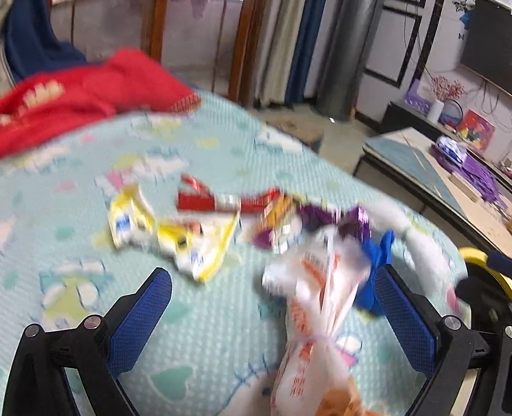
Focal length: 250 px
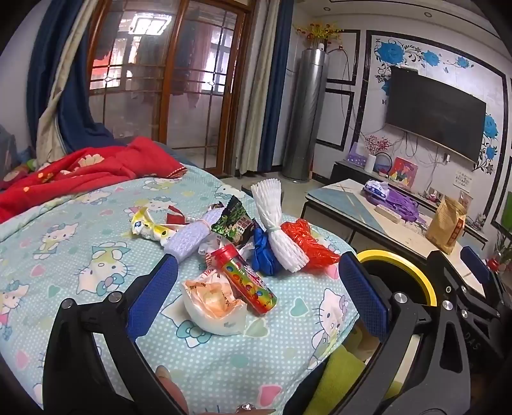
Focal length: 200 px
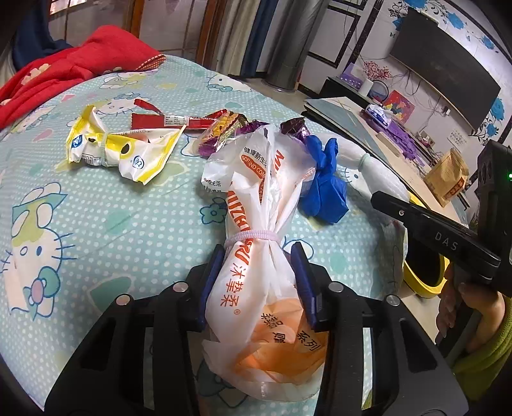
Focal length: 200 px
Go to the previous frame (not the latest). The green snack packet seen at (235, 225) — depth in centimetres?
26.4 cm.
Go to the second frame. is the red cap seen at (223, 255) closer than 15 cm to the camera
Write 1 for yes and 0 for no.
0
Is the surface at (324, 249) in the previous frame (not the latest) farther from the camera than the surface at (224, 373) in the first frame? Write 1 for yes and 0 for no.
1
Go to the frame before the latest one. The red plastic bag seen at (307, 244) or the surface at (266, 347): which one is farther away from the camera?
The red plastic bag seen at (307, 244).
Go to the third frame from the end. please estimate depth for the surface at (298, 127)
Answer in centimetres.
130.5 cm.
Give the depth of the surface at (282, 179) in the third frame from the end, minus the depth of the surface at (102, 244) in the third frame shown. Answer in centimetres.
22.1 cm.
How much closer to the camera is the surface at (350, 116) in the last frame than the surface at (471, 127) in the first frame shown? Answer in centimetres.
54.3 cm.
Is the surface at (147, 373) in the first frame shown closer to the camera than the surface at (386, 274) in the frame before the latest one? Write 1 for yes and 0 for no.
1
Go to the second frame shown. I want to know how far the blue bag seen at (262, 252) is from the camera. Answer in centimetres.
27.6 cm.
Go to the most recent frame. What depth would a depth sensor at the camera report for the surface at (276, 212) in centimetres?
10.8 cm.
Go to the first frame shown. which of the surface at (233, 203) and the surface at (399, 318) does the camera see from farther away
The surface at (233, 203).
